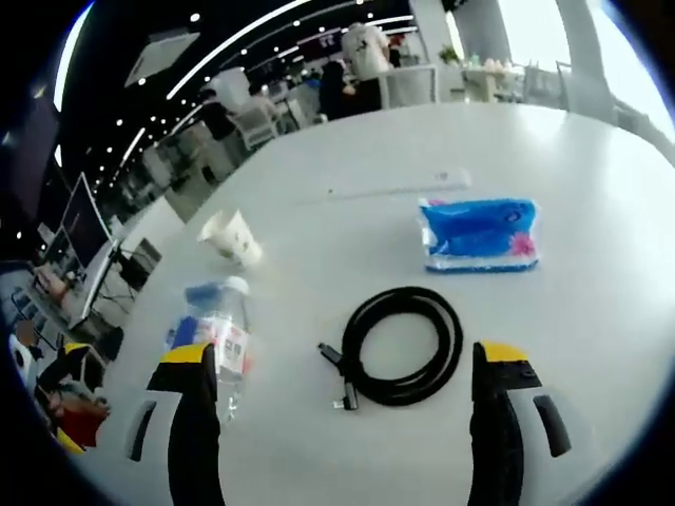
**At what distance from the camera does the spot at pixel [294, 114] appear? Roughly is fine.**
2938 mm

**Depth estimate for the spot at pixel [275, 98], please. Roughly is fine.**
2591 mm

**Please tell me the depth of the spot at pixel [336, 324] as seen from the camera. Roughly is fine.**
209 mm

